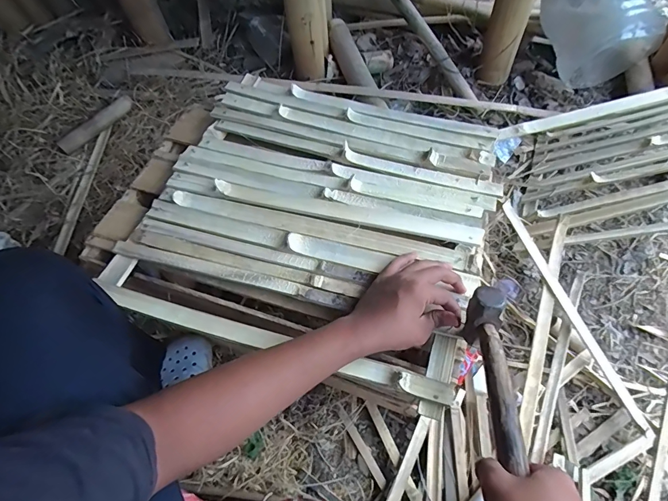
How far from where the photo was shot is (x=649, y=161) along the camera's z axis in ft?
2.678

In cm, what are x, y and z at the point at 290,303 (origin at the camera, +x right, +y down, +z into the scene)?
(-6.0, 7.4, 53.3)

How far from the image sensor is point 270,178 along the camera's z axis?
24.44 inches

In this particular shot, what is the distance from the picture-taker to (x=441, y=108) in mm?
1107

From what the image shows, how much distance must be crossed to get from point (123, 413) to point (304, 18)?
3.257ft

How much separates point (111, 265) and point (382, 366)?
411mm

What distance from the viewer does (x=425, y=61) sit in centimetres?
120.3

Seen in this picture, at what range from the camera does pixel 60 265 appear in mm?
420

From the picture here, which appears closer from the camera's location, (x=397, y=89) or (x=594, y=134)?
(x=594, y=134)

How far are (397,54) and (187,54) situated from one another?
646 mm

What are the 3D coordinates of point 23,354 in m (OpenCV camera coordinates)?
(-0.330, 0.110, 0.405)

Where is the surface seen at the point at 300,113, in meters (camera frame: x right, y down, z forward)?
(-0.061, -0.246, 0.685)

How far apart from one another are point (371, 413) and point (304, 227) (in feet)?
1.442

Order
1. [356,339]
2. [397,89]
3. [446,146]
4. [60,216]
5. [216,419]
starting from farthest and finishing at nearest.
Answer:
[397,89], [60,216], [446,146], [356,339], [216,419]

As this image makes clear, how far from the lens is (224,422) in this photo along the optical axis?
390 mm

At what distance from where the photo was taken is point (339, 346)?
0.424 metres

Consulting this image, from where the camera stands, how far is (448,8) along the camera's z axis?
1.146m

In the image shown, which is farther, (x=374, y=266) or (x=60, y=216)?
(x=60, y=216)

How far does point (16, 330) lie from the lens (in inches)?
15.73

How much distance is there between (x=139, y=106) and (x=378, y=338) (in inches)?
41.25

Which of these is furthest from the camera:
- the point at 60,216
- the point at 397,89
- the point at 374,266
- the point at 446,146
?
the point at 397,89

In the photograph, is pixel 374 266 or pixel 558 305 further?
pixel 558 305

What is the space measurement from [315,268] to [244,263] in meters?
0.103
